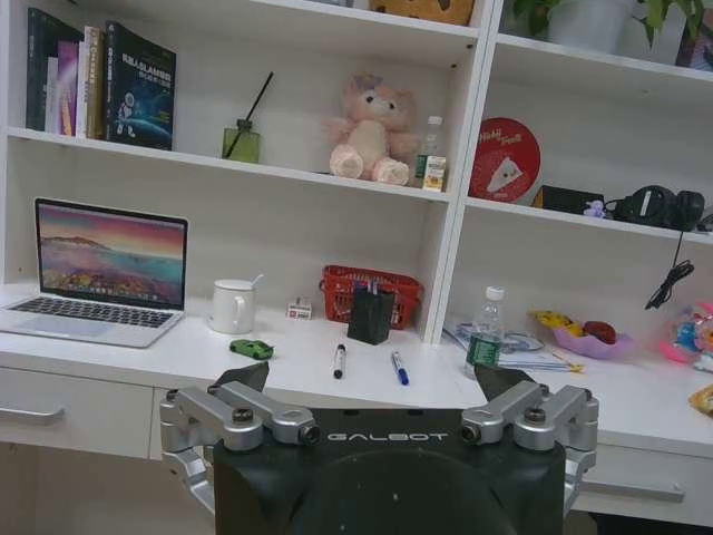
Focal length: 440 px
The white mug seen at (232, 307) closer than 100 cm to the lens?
yes
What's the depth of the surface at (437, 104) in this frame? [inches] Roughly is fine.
Somewhere near 32 in.
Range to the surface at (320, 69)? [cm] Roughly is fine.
Maybe 79 cm.
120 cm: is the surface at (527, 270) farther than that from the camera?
no
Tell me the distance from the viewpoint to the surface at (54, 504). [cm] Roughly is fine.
About 82 cm.
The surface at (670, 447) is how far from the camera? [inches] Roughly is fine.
It's 19 in away.
